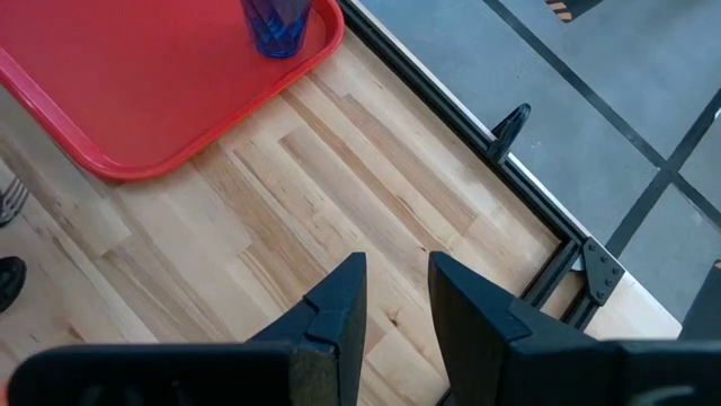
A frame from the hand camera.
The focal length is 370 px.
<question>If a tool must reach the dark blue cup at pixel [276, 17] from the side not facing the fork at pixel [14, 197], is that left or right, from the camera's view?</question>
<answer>Right</answer>
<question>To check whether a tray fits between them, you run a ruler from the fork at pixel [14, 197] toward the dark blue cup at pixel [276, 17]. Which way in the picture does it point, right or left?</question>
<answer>Right</answer>
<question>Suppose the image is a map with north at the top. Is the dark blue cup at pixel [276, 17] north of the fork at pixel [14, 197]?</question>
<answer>Yes</answer>
